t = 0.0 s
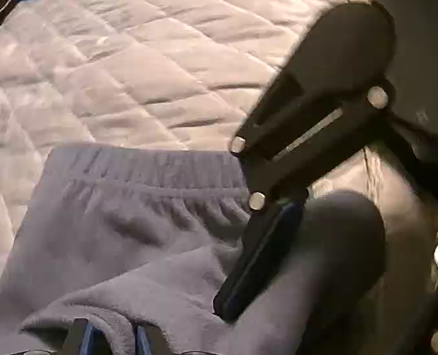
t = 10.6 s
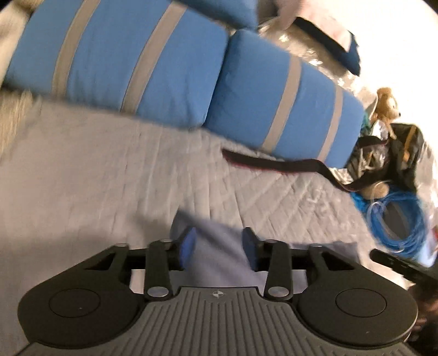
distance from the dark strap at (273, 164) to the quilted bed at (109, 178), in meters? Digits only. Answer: 0.417
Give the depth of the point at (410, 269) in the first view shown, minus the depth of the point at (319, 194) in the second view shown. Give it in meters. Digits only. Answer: -0.299
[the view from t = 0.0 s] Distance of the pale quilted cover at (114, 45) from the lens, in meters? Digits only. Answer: 0.439
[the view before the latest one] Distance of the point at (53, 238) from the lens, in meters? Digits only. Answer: 0.238
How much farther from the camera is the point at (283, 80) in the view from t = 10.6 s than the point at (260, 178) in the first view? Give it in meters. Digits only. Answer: 0.299
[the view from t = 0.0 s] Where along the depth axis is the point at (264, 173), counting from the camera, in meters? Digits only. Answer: 0.194
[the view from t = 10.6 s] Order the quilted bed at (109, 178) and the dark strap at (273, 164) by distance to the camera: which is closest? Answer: quilted bed
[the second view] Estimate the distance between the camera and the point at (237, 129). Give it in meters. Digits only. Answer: 0.537
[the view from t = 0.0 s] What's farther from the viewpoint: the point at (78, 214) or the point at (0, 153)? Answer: point at (0, 153)
